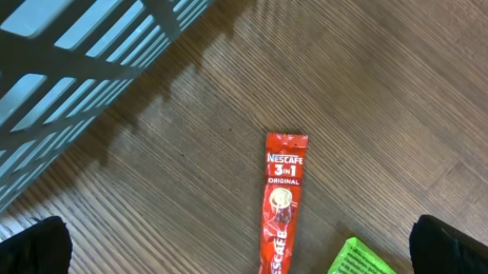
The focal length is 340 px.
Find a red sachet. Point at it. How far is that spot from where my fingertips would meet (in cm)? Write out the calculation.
Where the fingertips would meet: pixel (239, 235), depth ≈ 9.5 cm
Red sachet: pixel (287, 145), depth ≈ 28.6 cm
Ahead = object depth − fingertip depth = 28.6 − 9.5 = 19.1 cm
Right of the fingertips ≈ 3.8 cm
Down from the fingertips ≈ -0.8 cm
Total distance = √(ahead² + right² + down²) = √(19.1² + 3.8² + (-0.8)²) = 19.5 cm
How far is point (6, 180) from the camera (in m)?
0.202
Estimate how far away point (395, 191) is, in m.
0.297
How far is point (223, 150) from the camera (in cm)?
29.0
